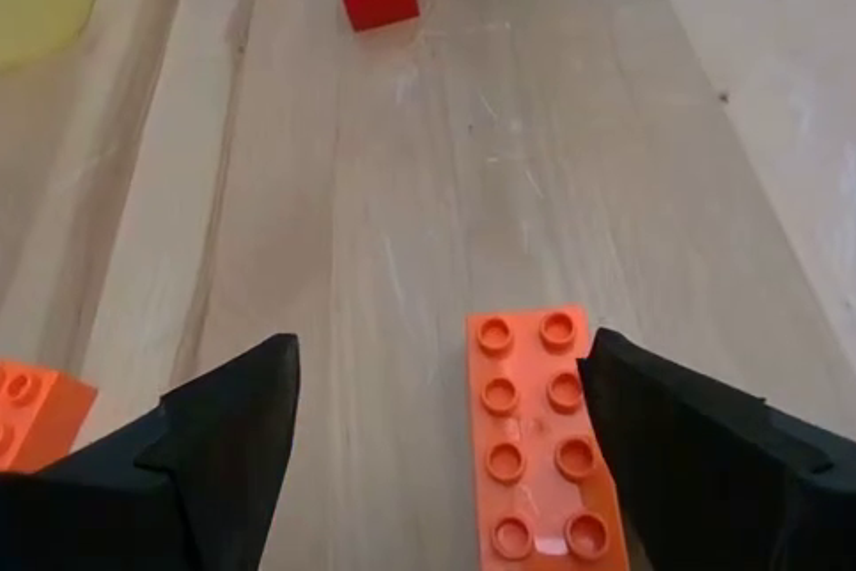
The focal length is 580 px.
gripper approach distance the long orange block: 0.6 in
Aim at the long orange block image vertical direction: down
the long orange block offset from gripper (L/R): right by 1.0 in
